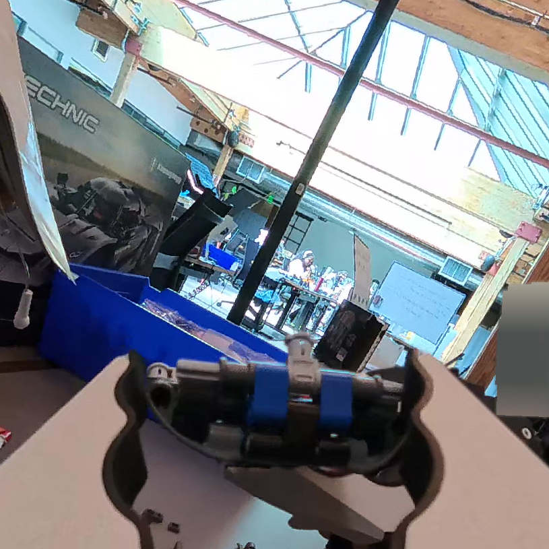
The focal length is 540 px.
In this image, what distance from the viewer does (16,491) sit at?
8.1cm

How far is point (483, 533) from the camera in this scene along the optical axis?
72mm

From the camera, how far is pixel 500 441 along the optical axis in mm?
94

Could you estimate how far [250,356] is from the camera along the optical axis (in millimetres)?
703

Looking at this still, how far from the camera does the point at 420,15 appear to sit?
450.1 centimetres

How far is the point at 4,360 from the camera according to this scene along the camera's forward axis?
522 millimetres

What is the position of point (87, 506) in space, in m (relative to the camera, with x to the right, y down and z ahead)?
(-0.029, 0.036, 0.078)

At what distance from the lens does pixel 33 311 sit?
1.894 feet

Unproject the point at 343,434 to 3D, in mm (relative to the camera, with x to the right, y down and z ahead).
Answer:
(17, 40, 124)

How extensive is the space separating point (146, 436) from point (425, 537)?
47.0 cm

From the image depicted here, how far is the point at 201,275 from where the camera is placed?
397.9cm

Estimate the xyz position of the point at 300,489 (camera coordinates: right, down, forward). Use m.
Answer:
(0.010, 0.079, 0.182)

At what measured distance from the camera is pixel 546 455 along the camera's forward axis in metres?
0.245
